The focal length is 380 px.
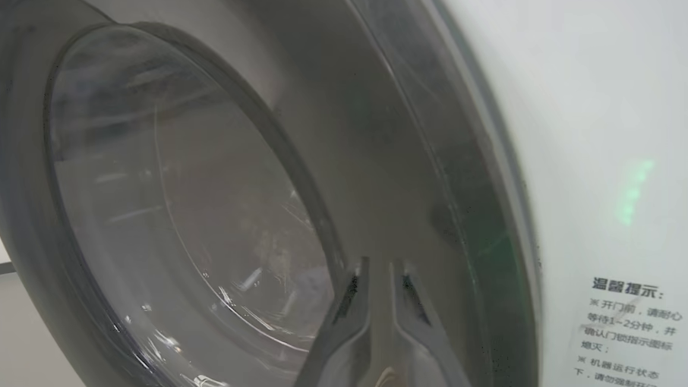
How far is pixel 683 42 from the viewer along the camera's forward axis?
8.3 cm

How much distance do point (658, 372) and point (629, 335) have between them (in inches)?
0.58

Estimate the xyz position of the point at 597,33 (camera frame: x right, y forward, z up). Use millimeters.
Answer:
(65, 92, 41)

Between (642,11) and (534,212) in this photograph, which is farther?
(534,212)

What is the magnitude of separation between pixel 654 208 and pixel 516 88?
50 millimetres

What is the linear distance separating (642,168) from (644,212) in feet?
0.041

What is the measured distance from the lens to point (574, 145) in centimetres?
10.1

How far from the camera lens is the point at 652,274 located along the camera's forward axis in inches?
3.86

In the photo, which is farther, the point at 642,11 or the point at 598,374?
the point at 598,374

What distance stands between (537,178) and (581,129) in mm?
18

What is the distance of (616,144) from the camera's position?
0.095 meters

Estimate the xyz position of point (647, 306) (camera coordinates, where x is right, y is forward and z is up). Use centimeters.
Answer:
(8.9, 10.1, -3.3)

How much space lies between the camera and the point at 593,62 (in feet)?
0.307

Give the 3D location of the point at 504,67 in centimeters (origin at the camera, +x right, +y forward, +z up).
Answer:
(4.6, 10.3, 3.6)

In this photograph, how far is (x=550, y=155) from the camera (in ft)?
0.342

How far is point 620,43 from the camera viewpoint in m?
0.090

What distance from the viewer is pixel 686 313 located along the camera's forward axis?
0.316 ft

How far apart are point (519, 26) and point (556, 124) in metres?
0.029

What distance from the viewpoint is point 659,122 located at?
89 mm

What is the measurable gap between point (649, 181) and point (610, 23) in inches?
1.69
